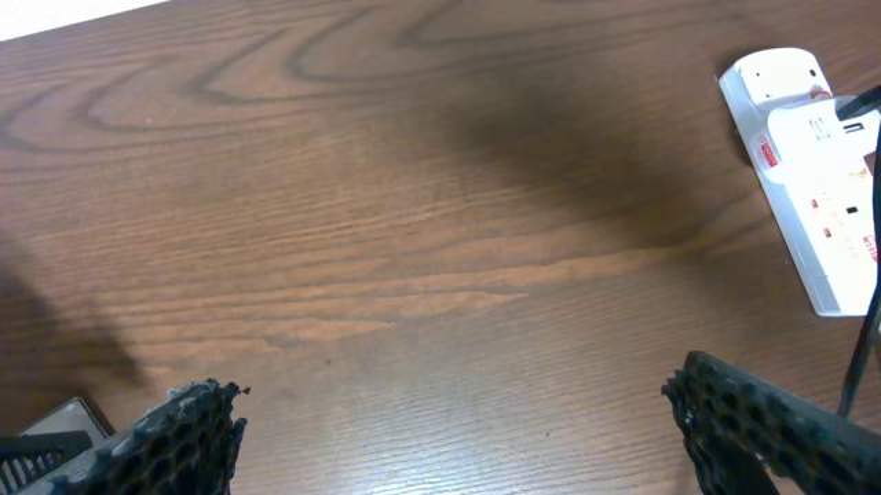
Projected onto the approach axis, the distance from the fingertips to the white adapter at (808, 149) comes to 228 mm.
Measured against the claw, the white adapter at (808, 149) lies right.
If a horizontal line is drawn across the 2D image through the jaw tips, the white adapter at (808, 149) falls above it.
